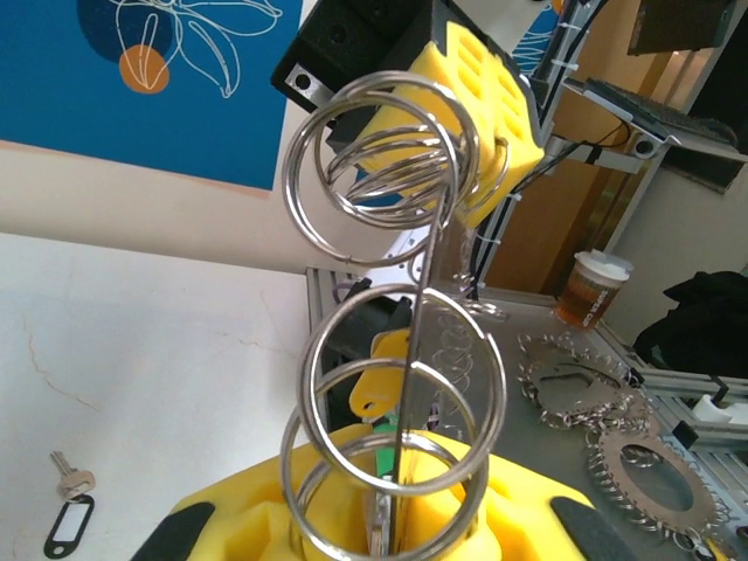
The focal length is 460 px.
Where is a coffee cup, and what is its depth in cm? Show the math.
Position in the image: (593, 286)
Opposite edges: (579, 326), (606, 256)
Size in pixels = sqrt((606 - 579)^2 + (326 - 256)^2) = 75 px
True size: about 13.4 cm
Depth = focal length * true size / size in pixels = 460 * 13.4 / 75 = 82.2 cm
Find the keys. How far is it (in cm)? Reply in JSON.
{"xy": [67, 505], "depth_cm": 35.8}
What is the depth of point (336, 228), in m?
0.77
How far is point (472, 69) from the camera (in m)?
0.14
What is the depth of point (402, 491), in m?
0.07
